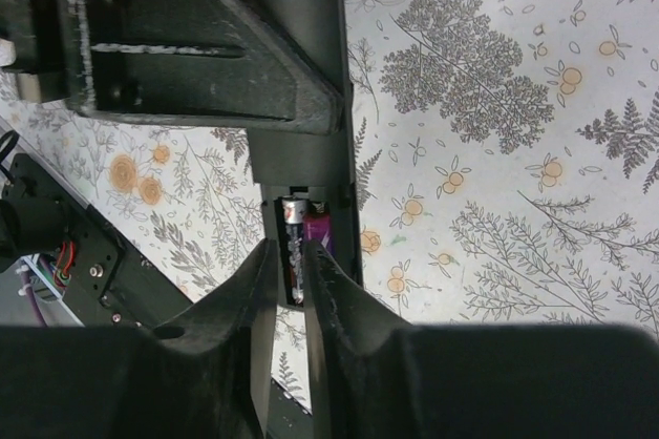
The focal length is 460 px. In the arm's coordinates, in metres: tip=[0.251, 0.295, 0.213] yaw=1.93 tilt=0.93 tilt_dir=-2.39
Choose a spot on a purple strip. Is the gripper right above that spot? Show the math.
Purple strip: at (320, 227)
Spot straight below the gripper: (421, 206)
Error right in the image ~ 0.002 m
Error up in the image ~ 0.005 m (measured parallel to the ground, though from here the point appears below the landing spot)
Image right, in the arm's axes = (cos(yaw), sin(yaw)) = (cos(1.93), sin(1.93)) = (-0.352, 0.936)
Image up, in the arm's axes = (-sin(yaw), cos(yaw)) = (-0.936, -0.352)
Move = error right * image right + error up * image up = 0.002 * (-0.352, 0.936) + 0.005 * (-0.936, -0.352) = (-0.005, 0.000) m
Goal = tip + move = (0.251, 0.295) + (-0.005, 0.000) = (0.246, 0.295) m
Length of the move = sqrt((-0.005)**2 + 0.000**2) = 0.005 m
Lined up (within 0.02 m)? 0.005 < 0.02, so yes
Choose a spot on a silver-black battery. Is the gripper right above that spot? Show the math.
Silver-black battery: at (293, 245)
Spot straight below the gripper: (421, 206)
Error right in the image ~ -0.010 m
Error up in the image ~ -0.003 m
Image right, in the arm's axes = (cos(yaw), sin(yaw)) = (cos(1.93), sin(1.93)) = (-0.352, 0.936)
Image up, in the arm's axes = (-sin(yaw), cos(yaw)) = (-0.936, -0.352)
Move = error right * image right + error up * image up = -0.010 * (-0.352, 0.936) + (-0.003) * (-0.936, -0.352) = (0.006, -0.008) m
Goal = tip + move = (0.251, 0.295) + (0.006, -0.008) = (0.257, 0.287) m
Length of the move = sqrt(0.006**2 + (-0.008)**2) = 0.010 m
Lined up (within 0.02 m)? 0.010 < 0.02, so yes
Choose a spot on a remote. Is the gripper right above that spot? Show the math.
Remote: at (293, 160)
Spot straight below the gripper: (421, 206)
Error right in the image ~ -0.004 m
Error up in the image ~ 0.028 m
Image right, in the arm's axes = (cos(yaw), sin(yaw)) = (cos(1.93), sin(1.93)) = (-0.352, 0.936)
Image up, in the arm's axes = (-sin(yaw), cos(yaw)) = (-0.936, -0.352)
Move = error right * image right + error up * image up = -0.004 * (-0.352, 0.936) + 0.028 * (-0.936, -0.352) = (-0.025, -0.014) m
Goal = tip + move = (0.251, 0.295) + (-0.025, -0.014) = (0.226, 0.281) m
Length of the move = sqrt((-0.025)**2 + (-0.014)**2) = 0.029 m
Lined up (within 0.02 m)? 0.029 >= 0.02, so no
